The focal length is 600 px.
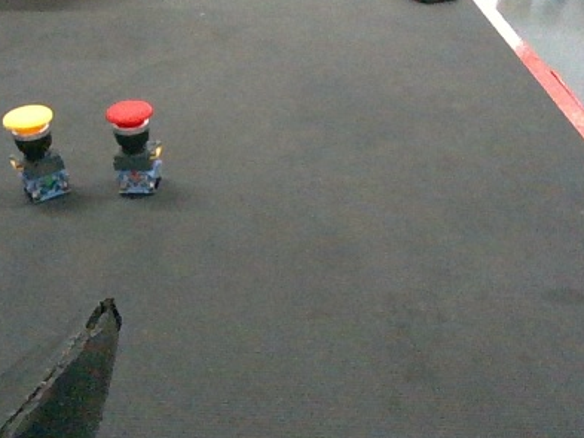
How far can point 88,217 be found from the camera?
1.669 feet

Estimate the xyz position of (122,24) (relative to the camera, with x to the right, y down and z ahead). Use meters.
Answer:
(-0.282, -0.325, 0.981)

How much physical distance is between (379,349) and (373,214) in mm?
156

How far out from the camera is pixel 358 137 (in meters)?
0.64

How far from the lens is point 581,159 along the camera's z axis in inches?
23.77

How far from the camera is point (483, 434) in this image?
0.34 metres

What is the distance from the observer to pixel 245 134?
64.7cm

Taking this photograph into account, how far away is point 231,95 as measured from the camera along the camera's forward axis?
0.74 meters

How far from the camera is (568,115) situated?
0.70 m

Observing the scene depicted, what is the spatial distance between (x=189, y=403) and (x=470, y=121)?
1.549ft

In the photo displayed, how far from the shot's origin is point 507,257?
46.8cm

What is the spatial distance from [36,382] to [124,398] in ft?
0.98

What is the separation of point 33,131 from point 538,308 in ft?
1.35

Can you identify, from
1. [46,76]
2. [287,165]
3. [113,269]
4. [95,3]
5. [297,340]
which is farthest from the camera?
[95,3]

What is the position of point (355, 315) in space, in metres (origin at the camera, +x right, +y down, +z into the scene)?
(0.044, 0.066, 0.414)

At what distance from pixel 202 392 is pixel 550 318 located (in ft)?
0.78

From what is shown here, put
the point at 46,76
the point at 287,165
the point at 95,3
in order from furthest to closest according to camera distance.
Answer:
the point at 95,3 > the point at 46,76 > the point at 287,165

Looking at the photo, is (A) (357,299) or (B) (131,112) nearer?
(A) (357,299)

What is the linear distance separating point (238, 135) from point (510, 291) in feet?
1.09

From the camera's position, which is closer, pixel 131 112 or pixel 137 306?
pixel 137 306

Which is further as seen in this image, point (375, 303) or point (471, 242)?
point (471, 242)

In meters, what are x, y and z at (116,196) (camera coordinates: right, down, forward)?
(-0.156, -0.020, 0.536)

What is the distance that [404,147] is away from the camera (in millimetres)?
624
